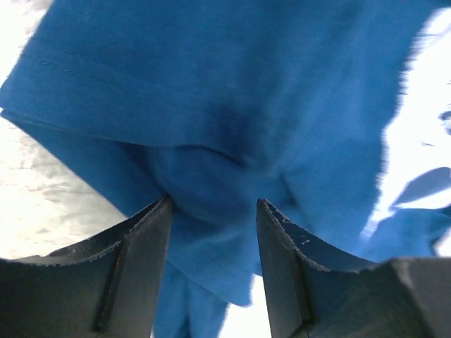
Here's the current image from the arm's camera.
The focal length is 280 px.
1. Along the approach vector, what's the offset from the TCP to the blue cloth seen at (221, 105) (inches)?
1.2 in along the approach axis.
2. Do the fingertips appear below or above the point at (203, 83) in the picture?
In the picture, the fingertips are below the point at (203, 83).
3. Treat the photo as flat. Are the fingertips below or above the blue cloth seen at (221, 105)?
The fingertips appear below the blue cloth seen at (221, 105) in the photo.
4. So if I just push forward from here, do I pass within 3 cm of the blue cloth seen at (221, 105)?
No.
